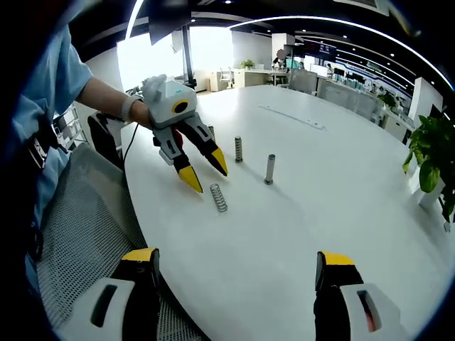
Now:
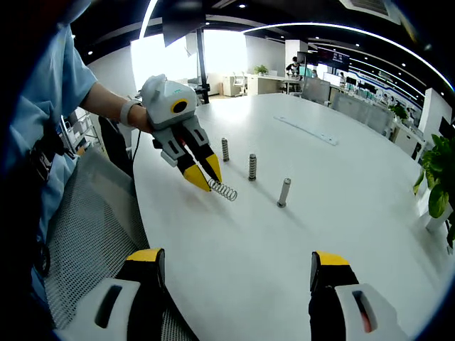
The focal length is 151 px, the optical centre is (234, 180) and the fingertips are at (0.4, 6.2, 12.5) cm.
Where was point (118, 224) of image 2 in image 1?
[110, 215]
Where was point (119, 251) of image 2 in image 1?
[111, 241]
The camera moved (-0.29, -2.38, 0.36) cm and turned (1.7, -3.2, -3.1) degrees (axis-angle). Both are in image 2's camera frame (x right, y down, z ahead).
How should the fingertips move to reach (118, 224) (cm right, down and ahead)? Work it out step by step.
In image 1: (110, 215)
Lens distortion: too large to triangulate
Estimated depth ≈ 22.6 cm
Right of the camera ≈ -23.1 cm
Down from the camera ≈ 8.6 cm
Offset = (right, down, depth) - fingertips = (-23.1, 8.6, 22.6) - (0.4, 6.2, 12.5) = (-23.5, 2.4, 10.1) cm
Would the fingertips close on that exact spot? no
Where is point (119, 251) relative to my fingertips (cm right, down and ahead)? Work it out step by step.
In image 1: (111, 241)
Lens distortion: too large to triangulate
Estimated depth ≈ 17.6 cm
Right of the camera ≈ -19.0 cm
Down from the camera ≈ 11.8 cm
Offset = (right, down, depth) - fingertips = (-19.0, 11.8, 17.6) - (0.4, 6.2, 12.5) = (-19.4, 5.6, 5.1) cm
Would the fingertips close on that exact spot? no
